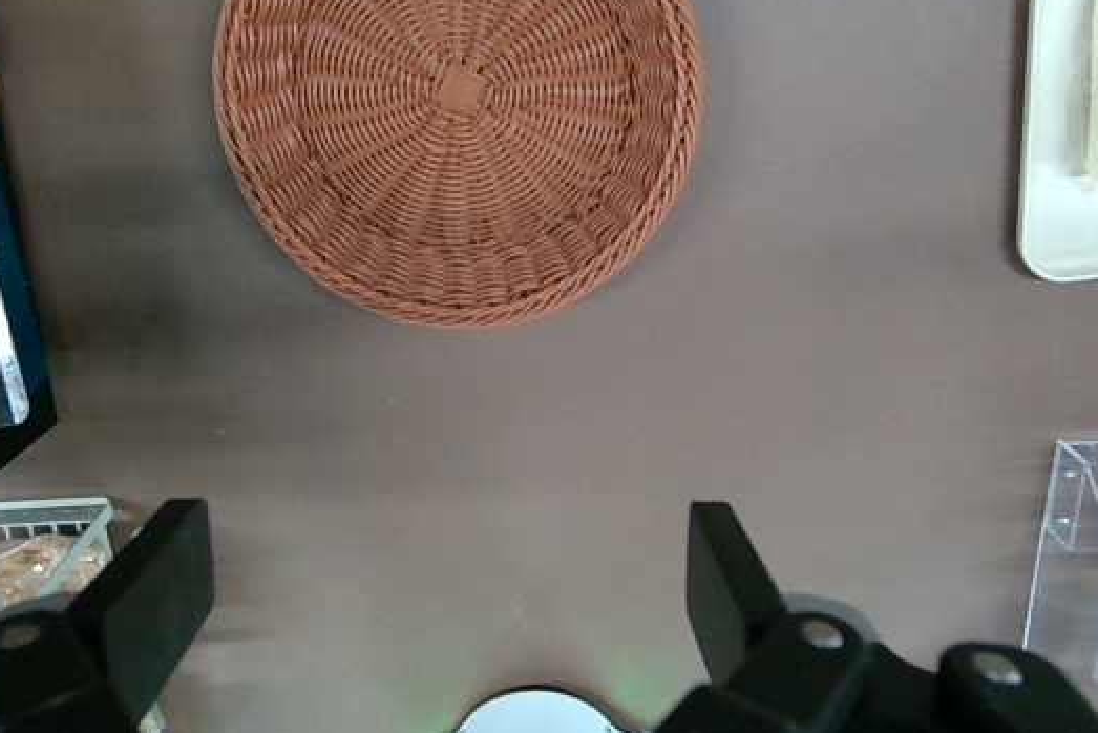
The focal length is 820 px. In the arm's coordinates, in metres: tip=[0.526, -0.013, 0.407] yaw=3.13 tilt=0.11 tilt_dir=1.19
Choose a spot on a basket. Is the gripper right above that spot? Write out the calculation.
Basket: pixel (460, 53)
Where the gripper would land: (517, 172)
Error right in the image ≈ -0.035 m
Error up in the image ≈ 0.078 m
Image right, in the arm's axes = (cos(yaw), sin(yaw)) = (cos(3.13), sin(3.13)) = (-1.000, 0.012)
Image up, in the arm's axes = (-sin(yaw), cos(yaw)) = (-0.012, -1.000)
Move = error right × image right + error up × image up = -0.035 × (-1.000, 0.012) + 0.078 × (-0.012, -1.000) = (0.034, -0.078) m
Target = tip + move = (0.526, -0.013) + (0.034, -0.078) = (0.560, -0.091) m
Distance to move = √(0.034² + (-0.078)²) = 0.085 m
Lined up (within 0.02 m)? 0.085 ≥ 0.02, so no
